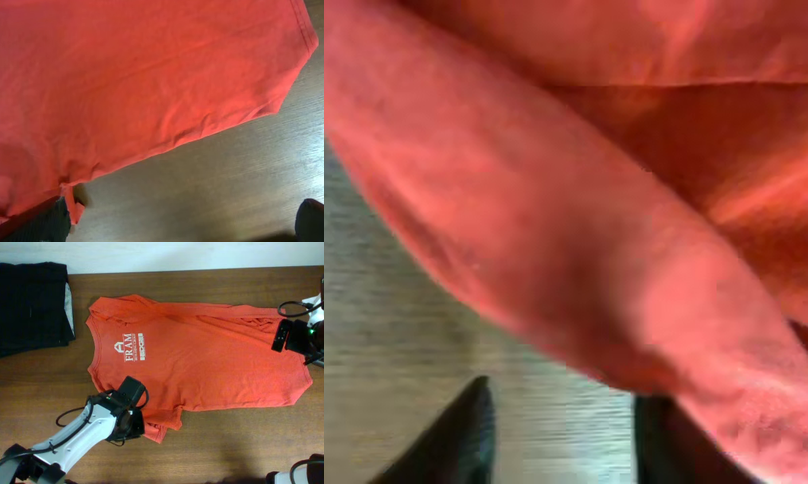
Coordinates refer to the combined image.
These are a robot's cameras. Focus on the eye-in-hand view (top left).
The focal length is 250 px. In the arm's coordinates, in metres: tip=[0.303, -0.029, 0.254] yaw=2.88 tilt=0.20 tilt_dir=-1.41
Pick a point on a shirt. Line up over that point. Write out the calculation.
Shirt: pixel (109, 74)
Spot straight below the gripper: (199, 99)
Error right in the image ≈ -0.129 m
Error up in the image ≈ 0.034 m
Image right, in the arm's axes = (cos(yaw), sin(yaw)) = (cos(2.88), sin(2.88)) = (-0.966, 0.259)
Image up, in the arm's axes = (-sin(yaw), cos(yaw)) = (-0.259, -0.966)
Move = error right × image right + error up × image up = -0.129 × (-0.966, 0.259) + 0.034 × (-0.259, -0.966) = (0.116, -0.066) m
New position = tip + move = (0.303, -0.029) + (0.116, -0.066) = (0.419, -0.095) m
Length of the move = √(0.116² + (-0.066)²) = 0.133 m
Lined up to begin with (within 0.02 m)? 0.133 ≥ 0.02, so no
